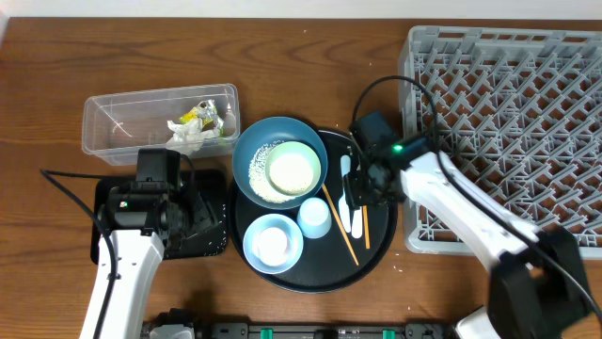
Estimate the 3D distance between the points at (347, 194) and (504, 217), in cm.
32.8
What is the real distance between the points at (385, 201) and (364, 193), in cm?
3.9
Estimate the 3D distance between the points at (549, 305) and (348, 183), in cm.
38.0
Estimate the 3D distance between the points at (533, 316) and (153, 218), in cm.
42.7
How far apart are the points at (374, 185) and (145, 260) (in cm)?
38.3
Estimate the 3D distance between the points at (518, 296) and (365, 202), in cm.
35.0
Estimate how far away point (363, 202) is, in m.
0.749
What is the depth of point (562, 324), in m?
0.446
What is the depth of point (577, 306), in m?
0.450
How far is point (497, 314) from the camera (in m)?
0.474
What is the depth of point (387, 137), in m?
0.656
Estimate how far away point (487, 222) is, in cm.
47.6
